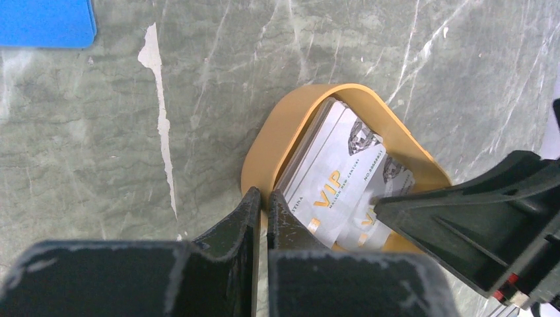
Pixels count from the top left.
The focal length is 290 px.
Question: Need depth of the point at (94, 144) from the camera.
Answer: Its depth is about 13.4 cm.

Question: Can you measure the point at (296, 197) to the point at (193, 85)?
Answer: Somewhere around 8.6 cm.

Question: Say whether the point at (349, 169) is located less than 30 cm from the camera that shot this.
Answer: Yes.

